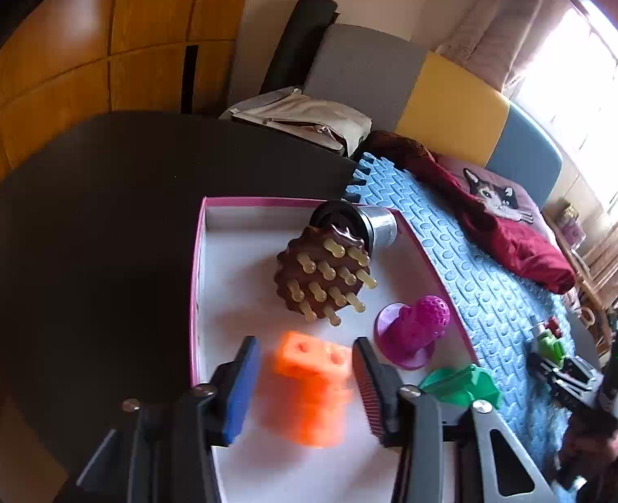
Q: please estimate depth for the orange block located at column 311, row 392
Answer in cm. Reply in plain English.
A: Measured from the camera, the orange block located at column 311, row 392 is 11.7 cm away.
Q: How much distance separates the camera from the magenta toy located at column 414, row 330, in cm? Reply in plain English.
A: The camera sees the magenta toy located at column 414, row 330 at a depth of 15.7 cm.
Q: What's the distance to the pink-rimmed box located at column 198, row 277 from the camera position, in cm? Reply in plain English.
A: The pink-rimmed box located at column 198, row 277 sits 15.0 cm from the camera.
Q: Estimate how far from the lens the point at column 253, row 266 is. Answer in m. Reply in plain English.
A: Seen from the camera, the point at column 253, row 266 lies at a depth of 0.188 m.
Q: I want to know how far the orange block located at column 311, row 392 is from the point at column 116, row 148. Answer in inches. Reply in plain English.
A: The point at column 116, row 148 lies at a distance from the orange block located at column 311, row 392 of about 17.5 in.
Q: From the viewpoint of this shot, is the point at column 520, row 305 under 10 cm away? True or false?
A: false
